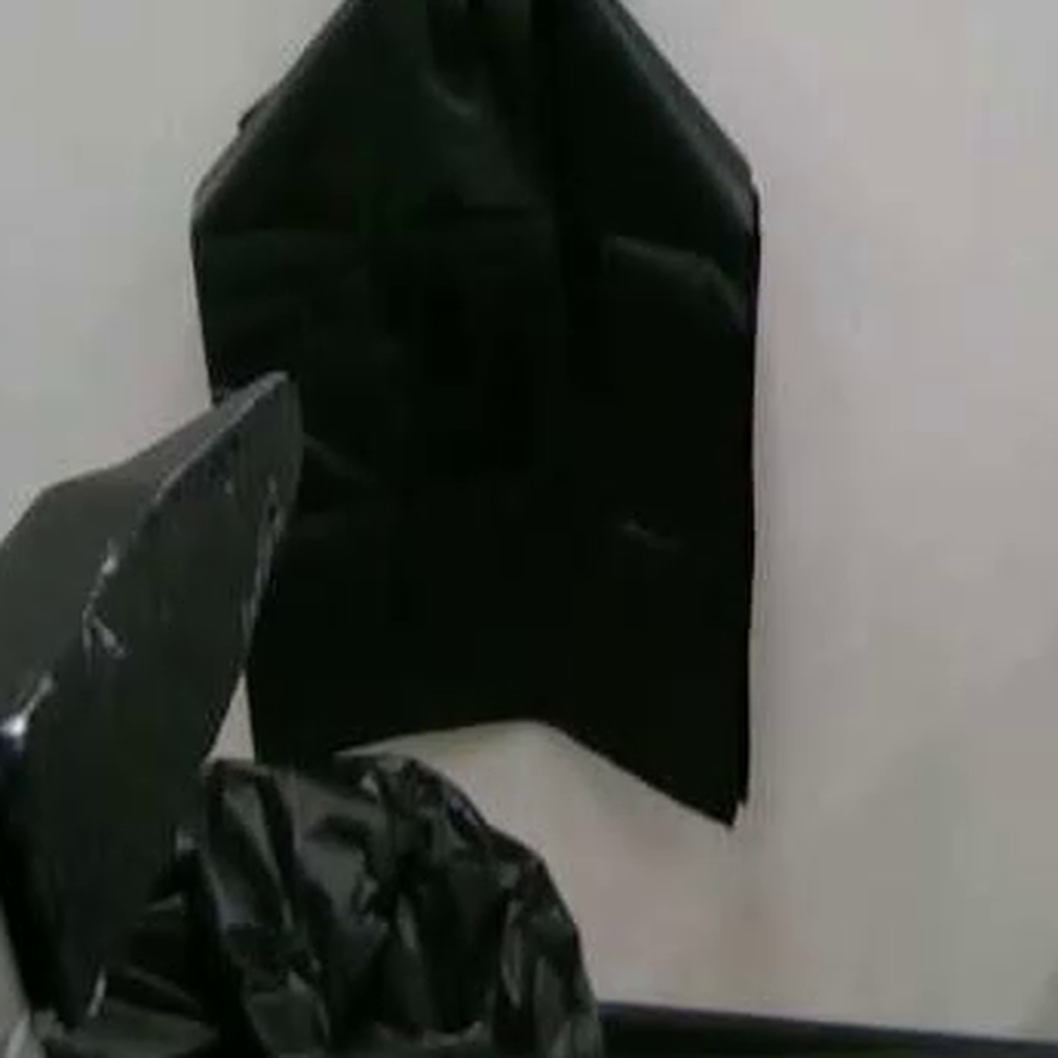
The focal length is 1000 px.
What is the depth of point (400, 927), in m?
0.430
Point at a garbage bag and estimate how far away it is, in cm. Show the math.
Position in the image: (476, 222)
Edges: (193, 264), (754, 276)
Apparent span = √((754 - 193)² + (276 - 264)²) = 561 px
True span ≈ 28.2 cm
Distance from the camera = focal length · true span / apparent span = 1000 · 28.2 / 561 = 50.3 cm
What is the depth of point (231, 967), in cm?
41.8
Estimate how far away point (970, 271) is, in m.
0.518
